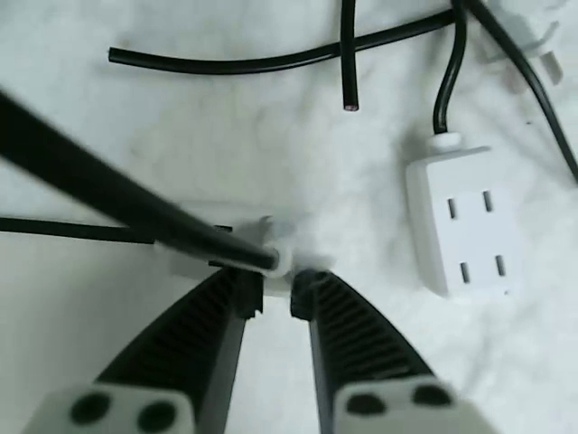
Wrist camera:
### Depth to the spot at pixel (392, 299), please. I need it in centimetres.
16.1 cm

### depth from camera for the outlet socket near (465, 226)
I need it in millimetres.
147 mm

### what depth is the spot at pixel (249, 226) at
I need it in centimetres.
16.2 cm

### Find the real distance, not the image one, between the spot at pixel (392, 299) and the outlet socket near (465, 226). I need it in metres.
0.039 m

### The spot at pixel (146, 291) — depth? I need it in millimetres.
162 mm

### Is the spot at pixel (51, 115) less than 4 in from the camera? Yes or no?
No

